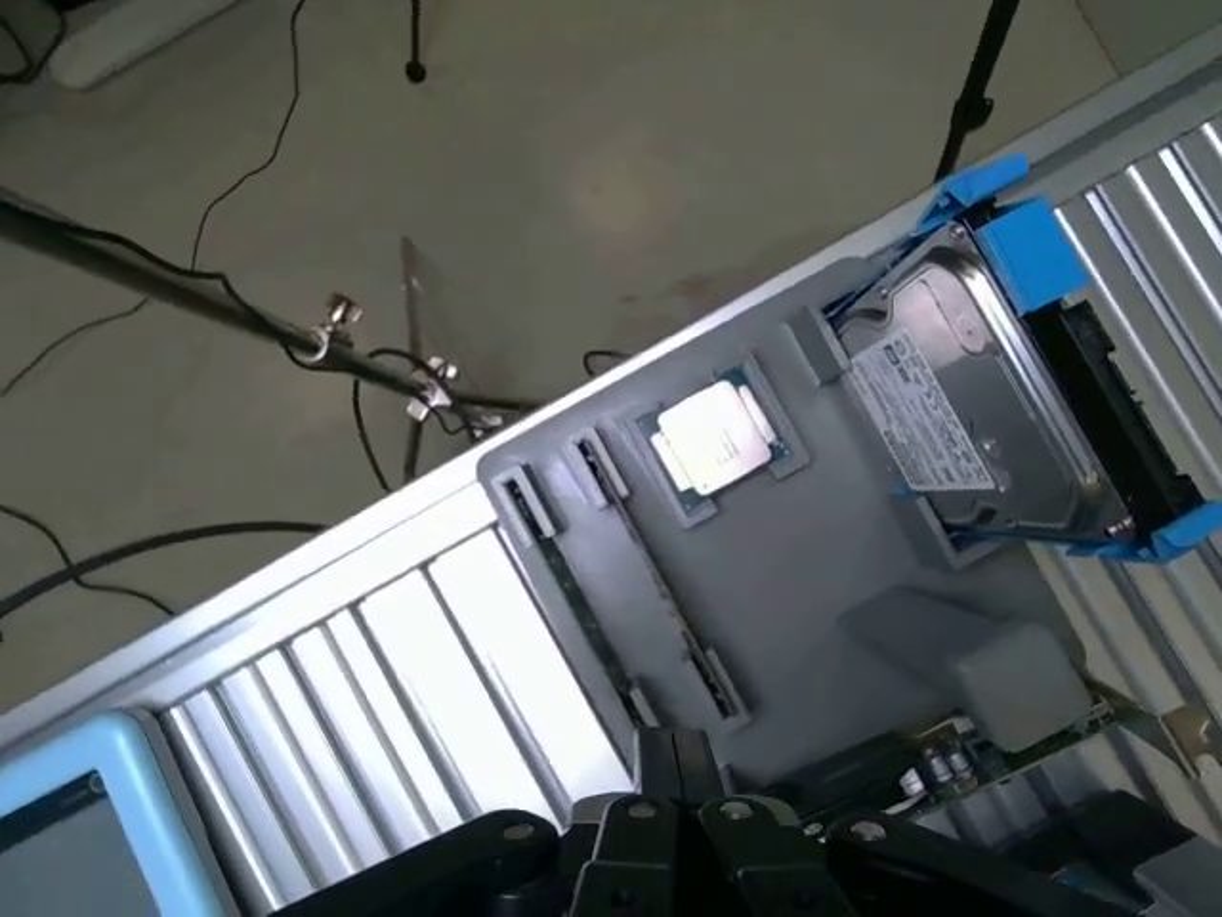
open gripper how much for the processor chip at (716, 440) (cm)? 5.1 cm
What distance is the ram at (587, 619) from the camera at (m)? 0.332 m
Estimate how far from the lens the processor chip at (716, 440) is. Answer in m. 0.335 m
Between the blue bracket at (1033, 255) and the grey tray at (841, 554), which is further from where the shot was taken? the grey tray
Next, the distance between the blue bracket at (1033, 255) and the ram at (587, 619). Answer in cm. 22.1 cm
